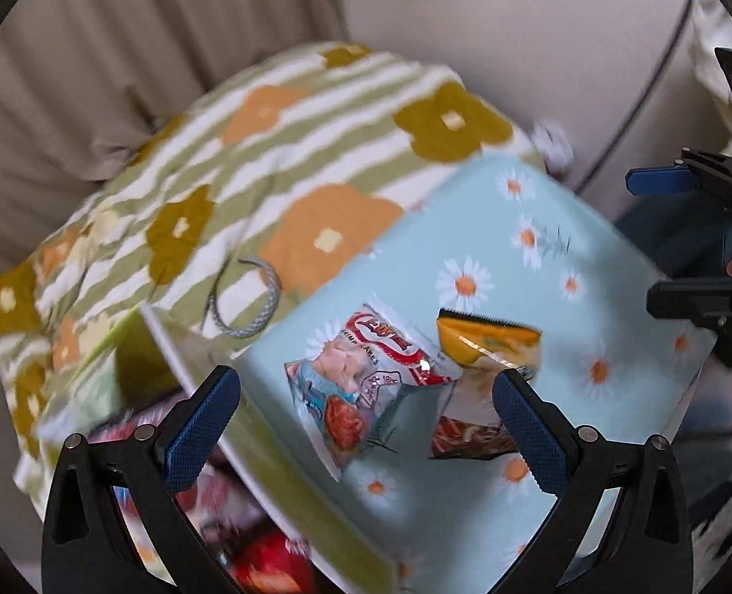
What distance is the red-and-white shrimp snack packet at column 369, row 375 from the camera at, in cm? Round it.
20 centimeters

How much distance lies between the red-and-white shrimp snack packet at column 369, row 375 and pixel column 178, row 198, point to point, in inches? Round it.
28 inches

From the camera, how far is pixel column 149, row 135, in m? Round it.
0.79 meters

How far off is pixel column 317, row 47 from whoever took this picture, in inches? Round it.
33 inches

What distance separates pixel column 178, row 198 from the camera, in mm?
635 millimeters

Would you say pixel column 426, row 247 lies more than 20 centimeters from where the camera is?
yes

